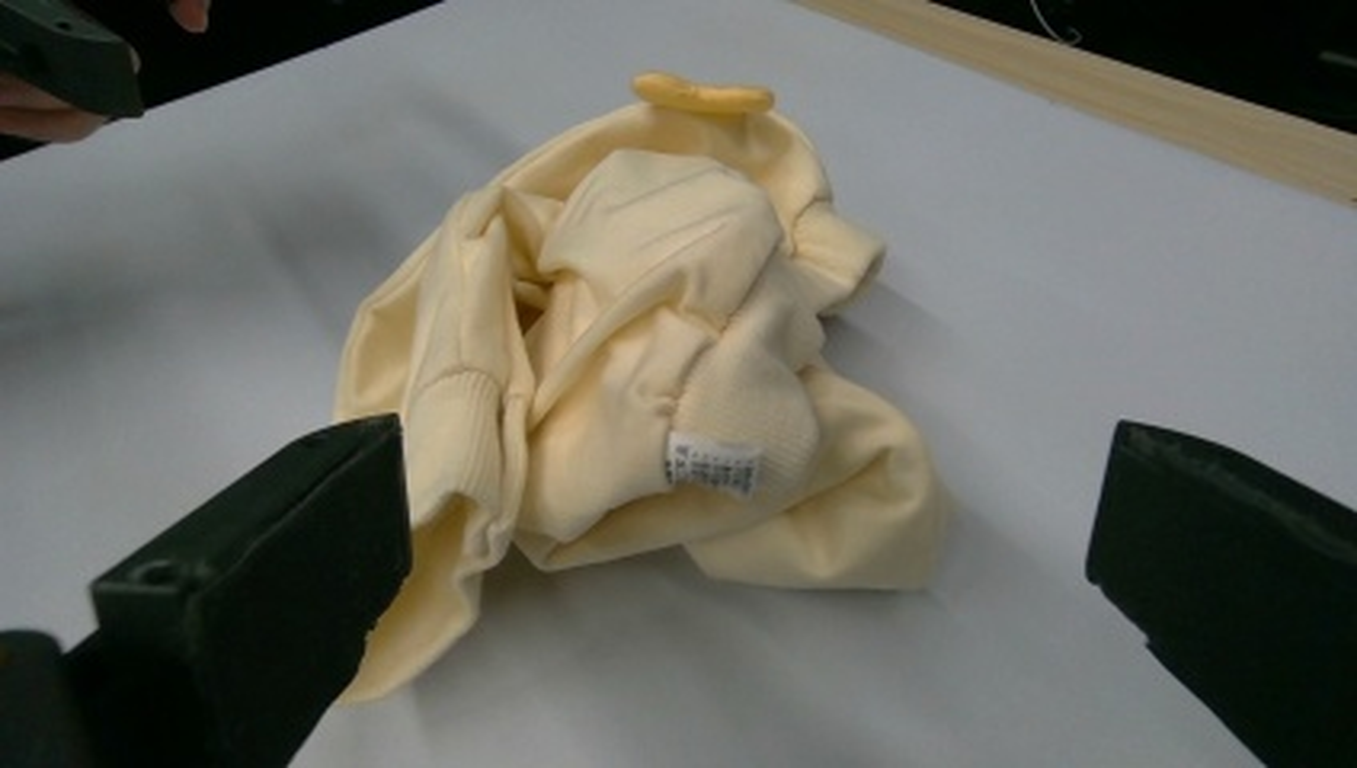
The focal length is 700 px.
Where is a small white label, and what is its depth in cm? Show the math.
Position in the image: (715, 465)
Endpoints: (668, 458), (756, 473)
Size in pixels = √((756 − 668)² + (473 − 458)²) = 89 px
Physical size ≈ 1.8 cm
Depth = focal length × physical size / size in pixels = 700 × 1.8 / 89 = 14.2 cm
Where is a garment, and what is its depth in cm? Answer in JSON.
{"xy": [587, 344], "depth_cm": 15.6}
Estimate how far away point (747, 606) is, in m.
0.200
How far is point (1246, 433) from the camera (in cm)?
21.7
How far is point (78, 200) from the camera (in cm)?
39.5
